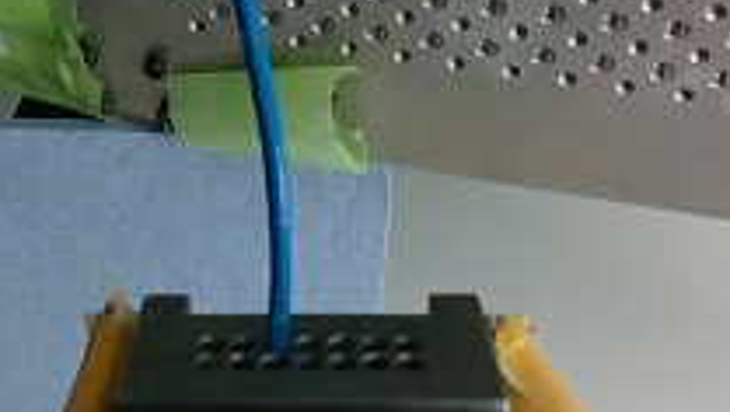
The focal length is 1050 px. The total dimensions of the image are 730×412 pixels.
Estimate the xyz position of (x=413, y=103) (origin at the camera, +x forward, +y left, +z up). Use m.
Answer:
(0.415, -0.019, 0.040)

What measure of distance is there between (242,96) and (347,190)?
0.084 metres

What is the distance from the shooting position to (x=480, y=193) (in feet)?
3.015

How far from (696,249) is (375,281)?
0.485 metres

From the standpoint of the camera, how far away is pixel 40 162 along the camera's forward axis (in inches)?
18.62

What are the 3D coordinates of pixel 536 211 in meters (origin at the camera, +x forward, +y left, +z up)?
(0.917, -0.147, -0.005)

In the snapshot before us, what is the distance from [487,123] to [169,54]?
5.12 inches

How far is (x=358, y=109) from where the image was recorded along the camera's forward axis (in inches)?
16.77

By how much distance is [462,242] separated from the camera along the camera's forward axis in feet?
3.003

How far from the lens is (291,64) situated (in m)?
0.410

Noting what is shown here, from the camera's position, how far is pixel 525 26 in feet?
1.214

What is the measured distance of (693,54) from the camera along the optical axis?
0.369 m

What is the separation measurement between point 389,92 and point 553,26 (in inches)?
2.88

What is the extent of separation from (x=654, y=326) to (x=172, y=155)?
55.5 centimetres

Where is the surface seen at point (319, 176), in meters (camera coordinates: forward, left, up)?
(0.477, 0.021, 0.014)

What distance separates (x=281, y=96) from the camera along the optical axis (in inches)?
16.22

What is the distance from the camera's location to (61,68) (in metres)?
0.436
